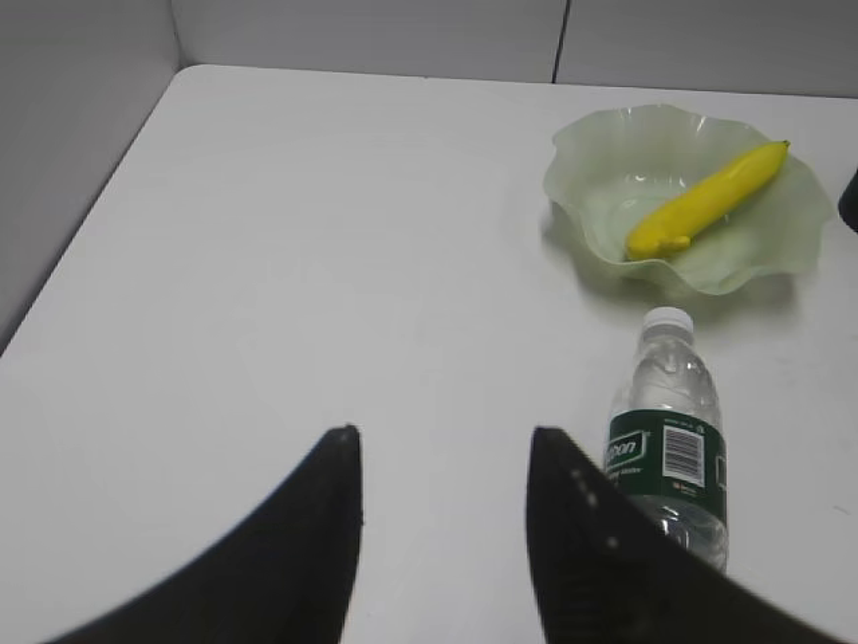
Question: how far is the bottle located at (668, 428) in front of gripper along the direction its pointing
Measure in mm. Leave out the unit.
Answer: 196

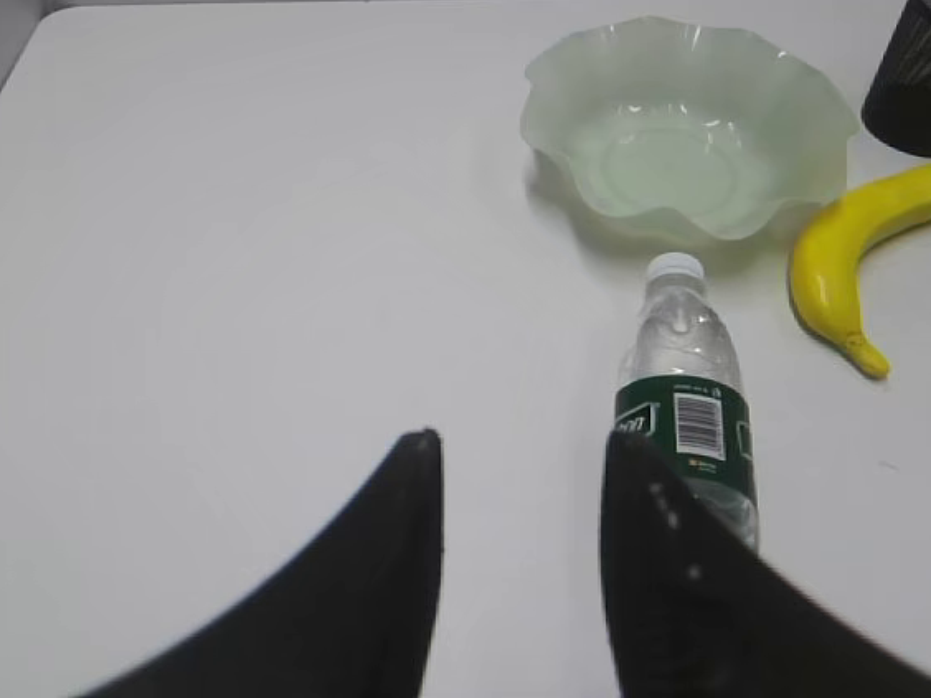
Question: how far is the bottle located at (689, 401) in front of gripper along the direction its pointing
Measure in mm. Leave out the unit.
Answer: 209

